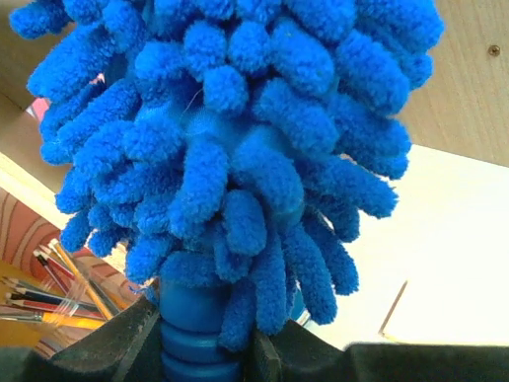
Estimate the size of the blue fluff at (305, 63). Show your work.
Real span ≈ 1.7 cm
Edge pixels: (273, 32), (330, 88)
Span in the image = √((330 - 273)² + (88 - 32)²) = 80 px
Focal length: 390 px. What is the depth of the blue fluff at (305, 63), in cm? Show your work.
Distance = focal length · real span / span in the image = 390 · 1.7 / 80 = 8.3 cm
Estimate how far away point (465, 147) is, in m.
0.34
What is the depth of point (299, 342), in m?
0.08
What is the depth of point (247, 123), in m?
0.09
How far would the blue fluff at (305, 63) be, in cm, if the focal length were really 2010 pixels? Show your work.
Distance = focal length · real span / span in the image = 2010 · 1.7 / 80 = 42.7 cm
